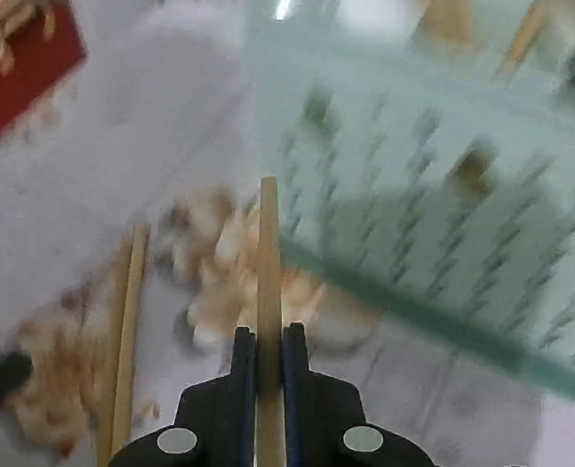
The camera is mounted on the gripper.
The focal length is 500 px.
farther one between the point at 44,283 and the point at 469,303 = point at 44,283
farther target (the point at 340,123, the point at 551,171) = point at 340,123
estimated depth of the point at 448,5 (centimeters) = 16.1
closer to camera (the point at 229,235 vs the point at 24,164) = point at 229,235
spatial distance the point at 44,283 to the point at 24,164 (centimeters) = 11.3
